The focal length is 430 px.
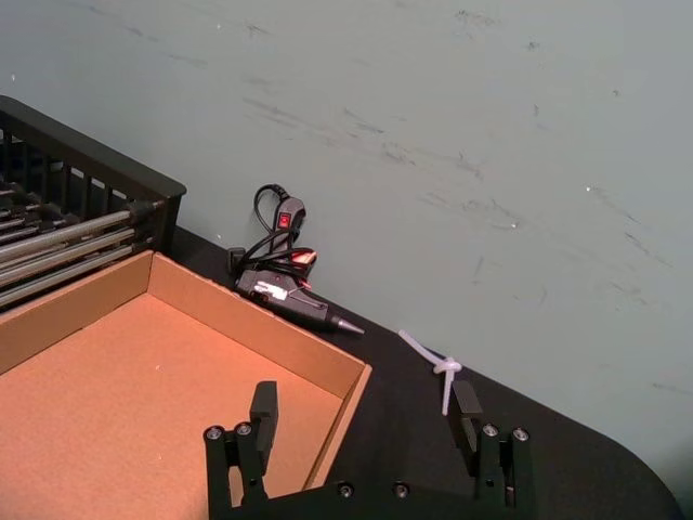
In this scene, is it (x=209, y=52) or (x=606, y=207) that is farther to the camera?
(x=209, y=52)

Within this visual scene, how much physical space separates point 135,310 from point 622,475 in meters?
0.435

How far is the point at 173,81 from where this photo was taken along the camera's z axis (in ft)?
1.370

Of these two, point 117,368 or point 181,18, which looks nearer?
point 117,368

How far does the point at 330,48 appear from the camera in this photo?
361mm

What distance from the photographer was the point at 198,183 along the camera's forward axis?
1.474 feet

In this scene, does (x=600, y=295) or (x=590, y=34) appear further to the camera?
(x=600, y=295)

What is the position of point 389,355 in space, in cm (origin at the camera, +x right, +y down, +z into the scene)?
(3.8, 8.4, 40.2)

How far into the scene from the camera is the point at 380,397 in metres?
0.351

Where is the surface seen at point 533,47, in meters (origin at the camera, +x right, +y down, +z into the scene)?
(0.137, -0.164, 0.315)

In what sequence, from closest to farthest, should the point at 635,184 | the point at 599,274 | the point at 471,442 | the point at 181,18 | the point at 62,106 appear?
the point at 471,442 < the point at 635,184 < the point at 599,274 < the point at 181,18 < the point at 62,106

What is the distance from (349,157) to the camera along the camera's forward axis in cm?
38.8

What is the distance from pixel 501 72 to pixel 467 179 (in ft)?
0.281

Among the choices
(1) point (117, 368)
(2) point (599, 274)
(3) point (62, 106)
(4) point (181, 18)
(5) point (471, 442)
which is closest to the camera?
(5) point (471, 442)

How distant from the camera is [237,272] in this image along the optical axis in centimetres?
40.7

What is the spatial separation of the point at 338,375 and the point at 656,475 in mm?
320

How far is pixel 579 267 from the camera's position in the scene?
0.360 metres

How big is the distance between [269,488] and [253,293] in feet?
0.577

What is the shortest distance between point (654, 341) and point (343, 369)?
27.0cm

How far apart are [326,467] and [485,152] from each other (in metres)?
0.268

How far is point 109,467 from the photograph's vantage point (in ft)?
0.747

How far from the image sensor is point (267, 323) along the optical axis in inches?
13.00

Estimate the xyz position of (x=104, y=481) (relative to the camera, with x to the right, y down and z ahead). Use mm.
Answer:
(-128, 112, 221)
